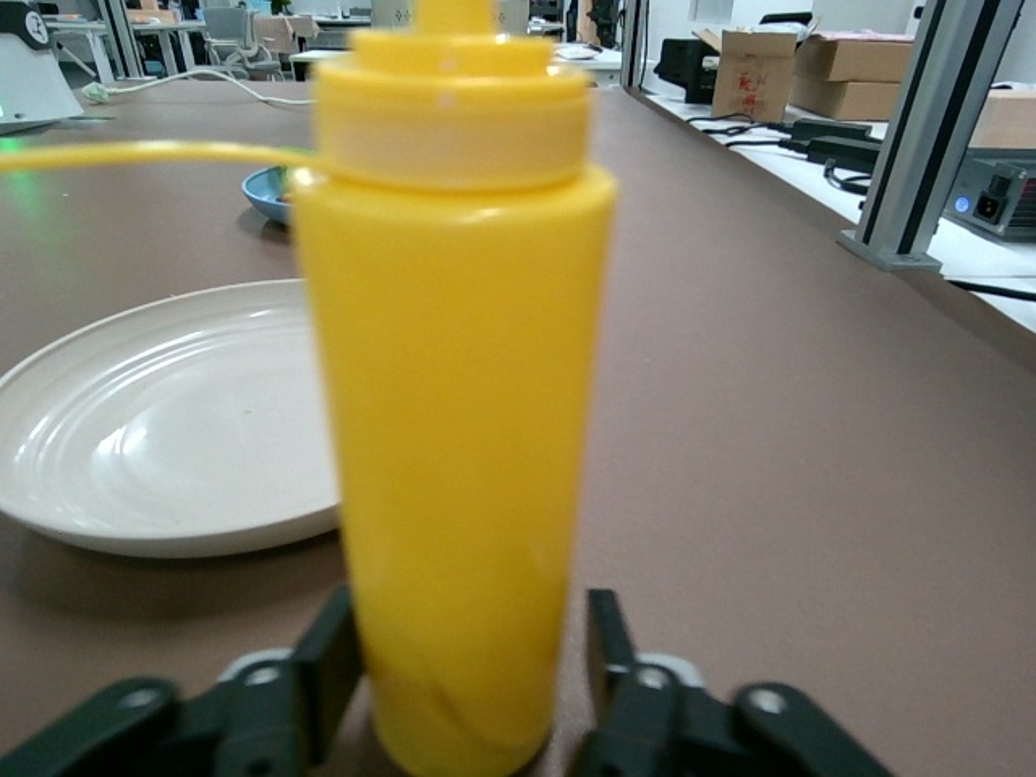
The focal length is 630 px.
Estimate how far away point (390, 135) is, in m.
0.070
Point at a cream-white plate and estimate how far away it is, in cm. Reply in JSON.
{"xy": [164, 433], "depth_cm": 25.0}
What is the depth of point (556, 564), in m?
0.116
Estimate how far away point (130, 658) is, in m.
0.172
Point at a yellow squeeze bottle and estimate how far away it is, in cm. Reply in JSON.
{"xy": [450, 233], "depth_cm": 7.1}
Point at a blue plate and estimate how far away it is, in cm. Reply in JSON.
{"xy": [264, 185], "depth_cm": 53.6}
